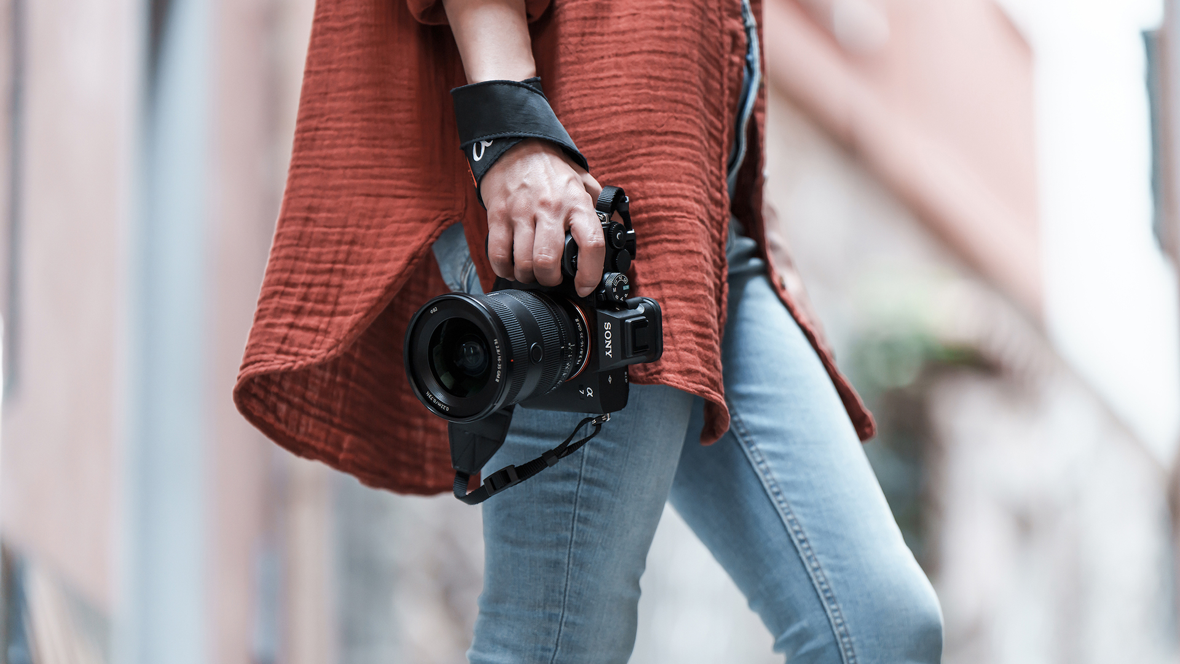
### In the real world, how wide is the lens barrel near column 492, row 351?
6.2 centimeters

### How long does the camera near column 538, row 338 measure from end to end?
14.3 centimeters

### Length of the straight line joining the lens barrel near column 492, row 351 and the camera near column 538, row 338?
2.9 centimeters

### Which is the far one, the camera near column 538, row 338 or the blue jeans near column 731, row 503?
The blue jeans

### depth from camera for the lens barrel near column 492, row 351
55.1 centimeters

